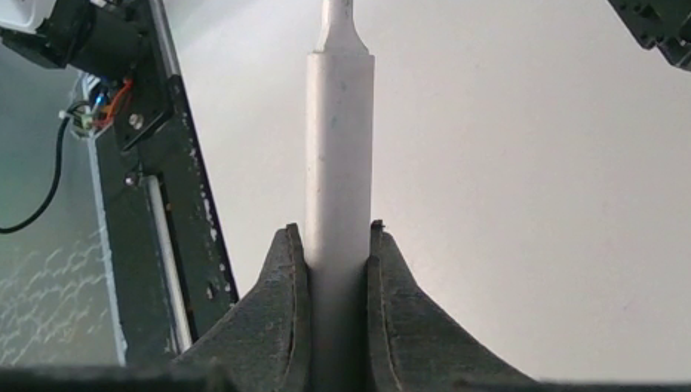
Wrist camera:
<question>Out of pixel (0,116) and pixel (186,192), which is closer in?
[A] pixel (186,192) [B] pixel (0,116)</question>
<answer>[A] pixel (186,192)</answer>
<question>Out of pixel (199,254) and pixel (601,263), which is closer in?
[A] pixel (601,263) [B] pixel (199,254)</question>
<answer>[A] pixel (601,263)</answer>
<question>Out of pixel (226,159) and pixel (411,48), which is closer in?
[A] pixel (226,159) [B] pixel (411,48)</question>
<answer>[B] pixel (411,48)</answer>
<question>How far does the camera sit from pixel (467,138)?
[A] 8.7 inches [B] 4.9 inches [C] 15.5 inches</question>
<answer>[C] 15.5 inches</answer>
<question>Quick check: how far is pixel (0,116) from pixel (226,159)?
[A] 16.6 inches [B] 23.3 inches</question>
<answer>[A] 16.6 inches</answer>
